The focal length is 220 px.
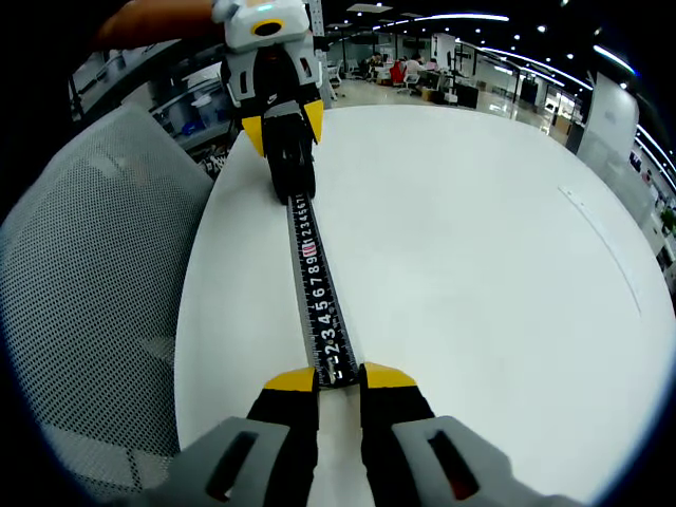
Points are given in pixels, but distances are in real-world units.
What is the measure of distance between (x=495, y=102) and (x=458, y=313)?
224.08 inches

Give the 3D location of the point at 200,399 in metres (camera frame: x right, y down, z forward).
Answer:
(-0.099, 0.097, 0.110)

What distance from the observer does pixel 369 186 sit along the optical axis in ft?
0.784

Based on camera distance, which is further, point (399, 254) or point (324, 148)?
point (324, 148)

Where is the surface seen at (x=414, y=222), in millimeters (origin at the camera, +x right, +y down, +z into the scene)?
(68, -36, 199)

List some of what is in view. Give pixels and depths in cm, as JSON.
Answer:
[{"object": "blade", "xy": [317, 274], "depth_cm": 16.2}]

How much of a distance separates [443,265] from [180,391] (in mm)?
229

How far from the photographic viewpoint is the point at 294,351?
0.134 metres

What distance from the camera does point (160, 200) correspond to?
201 mm

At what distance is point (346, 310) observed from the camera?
0.494 feet

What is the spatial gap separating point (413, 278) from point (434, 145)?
27.4 cm

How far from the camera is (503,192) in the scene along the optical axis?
0.228 meters

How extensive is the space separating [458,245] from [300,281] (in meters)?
0.138

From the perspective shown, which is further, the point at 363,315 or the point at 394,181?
the point at 394,181

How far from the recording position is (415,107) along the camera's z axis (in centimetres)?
49.3

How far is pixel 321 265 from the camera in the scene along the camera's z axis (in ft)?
0.545

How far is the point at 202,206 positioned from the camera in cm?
27.5
